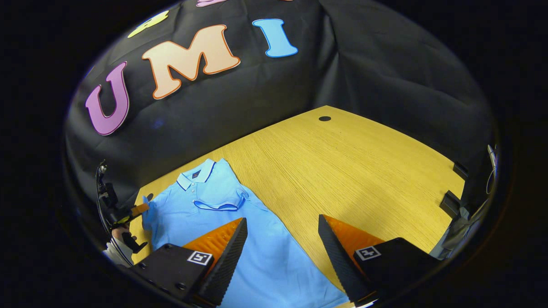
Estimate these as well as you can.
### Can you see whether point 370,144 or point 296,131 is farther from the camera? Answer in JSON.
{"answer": "point 296,131"}

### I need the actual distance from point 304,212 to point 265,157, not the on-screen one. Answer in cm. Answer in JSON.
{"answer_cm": 24.0}

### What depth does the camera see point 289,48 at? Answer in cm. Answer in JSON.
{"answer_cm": 51.2}

